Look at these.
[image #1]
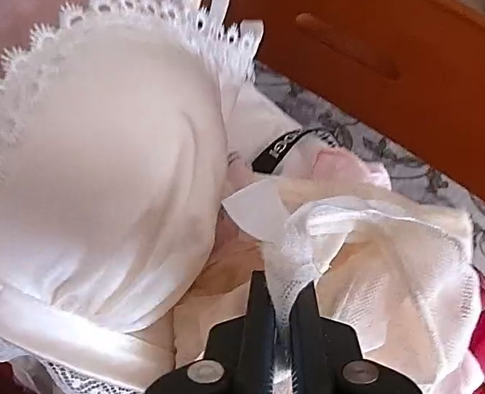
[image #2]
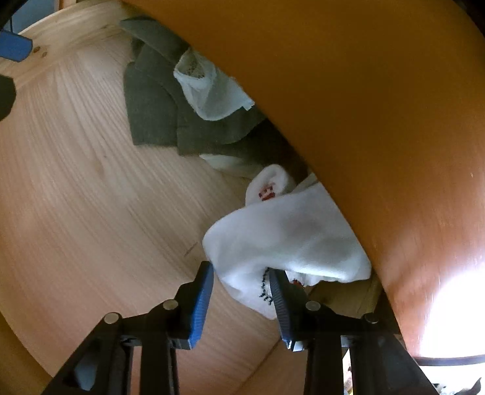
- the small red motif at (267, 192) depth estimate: 120 mm
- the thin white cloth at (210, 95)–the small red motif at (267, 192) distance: 67 mm
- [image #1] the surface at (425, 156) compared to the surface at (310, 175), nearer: the surface at (310, 175)
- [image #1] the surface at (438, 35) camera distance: 274 mm
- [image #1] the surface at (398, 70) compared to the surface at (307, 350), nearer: the surface at (307, 350)
